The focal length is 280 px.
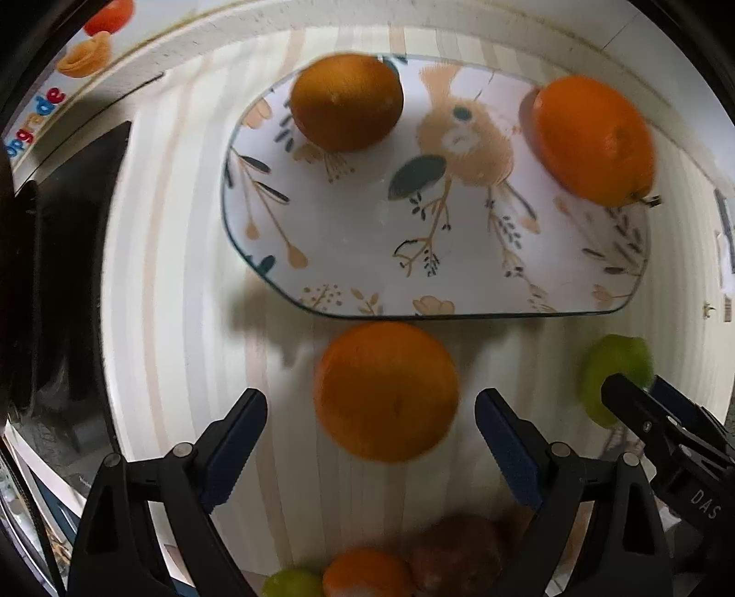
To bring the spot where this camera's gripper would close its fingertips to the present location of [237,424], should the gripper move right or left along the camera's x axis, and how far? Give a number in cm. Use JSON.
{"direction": "left", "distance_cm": 4.4}

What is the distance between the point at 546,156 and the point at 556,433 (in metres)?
0.183

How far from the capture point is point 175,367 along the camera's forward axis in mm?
147

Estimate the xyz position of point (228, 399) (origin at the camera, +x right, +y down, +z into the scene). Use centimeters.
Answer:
(-8.5, 5.3, 14.8)

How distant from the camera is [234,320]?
0.147 meters

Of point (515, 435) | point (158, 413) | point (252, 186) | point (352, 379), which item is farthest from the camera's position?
point (158, 413)

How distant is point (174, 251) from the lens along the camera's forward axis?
0.146 m

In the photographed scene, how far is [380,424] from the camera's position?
10.1 centimetres

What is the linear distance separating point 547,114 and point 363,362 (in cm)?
16.2

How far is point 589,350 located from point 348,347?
16.8 centimetres

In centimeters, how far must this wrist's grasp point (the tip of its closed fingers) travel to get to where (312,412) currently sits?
4.3

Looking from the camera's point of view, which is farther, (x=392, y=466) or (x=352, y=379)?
(x=392, y=466)

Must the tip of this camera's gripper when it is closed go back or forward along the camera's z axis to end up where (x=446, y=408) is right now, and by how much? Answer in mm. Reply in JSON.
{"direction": "back", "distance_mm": 24}

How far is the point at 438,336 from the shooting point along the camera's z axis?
5.88 inches

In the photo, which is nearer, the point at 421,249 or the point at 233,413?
the point at 233,413

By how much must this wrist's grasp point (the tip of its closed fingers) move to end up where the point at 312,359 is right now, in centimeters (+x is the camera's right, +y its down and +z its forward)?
(-3.1, -0.9, 1.8)

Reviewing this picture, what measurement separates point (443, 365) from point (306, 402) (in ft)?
0.267

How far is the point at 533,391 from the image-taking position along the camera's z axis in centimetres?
15.1

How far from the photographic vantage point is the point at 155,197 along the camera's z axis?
0.144 meters

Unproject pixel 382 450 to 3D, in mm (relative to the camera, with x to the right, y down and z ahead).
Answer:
(5, 57, 105)

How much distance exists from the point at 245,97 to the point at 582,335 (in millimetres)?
289

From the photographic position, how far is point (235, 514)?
0.488ft

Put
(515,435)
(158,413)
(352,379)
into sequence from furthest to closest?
(158,413) > (352,379) > (515,435)

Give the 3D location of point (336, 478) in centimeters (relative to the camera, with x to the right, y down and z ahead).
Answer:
(-2.0, 10.2, 15.0)

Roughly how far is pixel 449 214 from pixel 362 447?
122 millimetres

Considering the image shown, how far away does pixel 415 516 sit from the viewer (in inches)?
5.95
